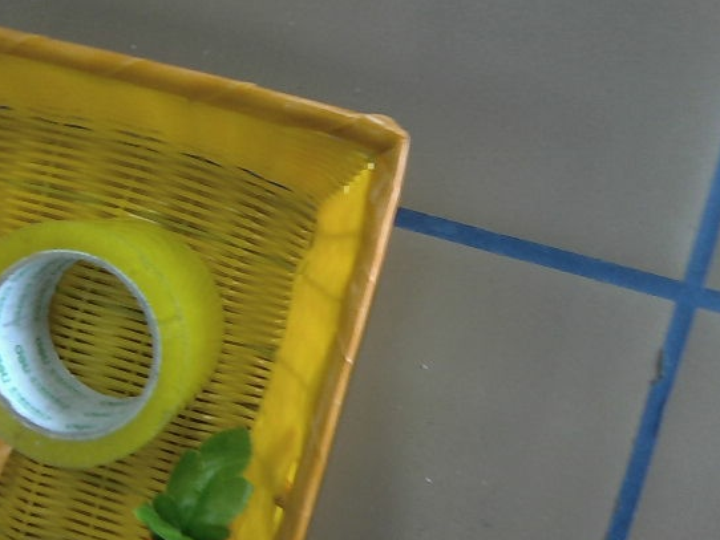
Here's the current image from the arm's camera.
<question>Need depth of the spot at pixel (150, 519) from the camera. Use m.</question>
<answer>0.285 meters</answer>
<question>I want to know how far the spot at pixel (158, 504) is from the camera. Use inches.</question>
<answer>11.7 inches</answer>
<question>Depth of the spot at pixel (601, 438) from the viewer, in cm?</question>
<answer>30.5 centimeters</answer>
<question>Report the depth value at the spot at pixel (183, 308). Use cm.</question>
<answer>26.6 centimeters</answer>
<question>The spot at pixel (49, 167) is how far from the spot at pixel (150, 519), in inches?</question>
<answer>7.1 inches</answer>
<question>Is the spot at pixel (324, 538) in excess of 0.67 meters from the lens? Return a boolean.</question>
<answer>false</answer>
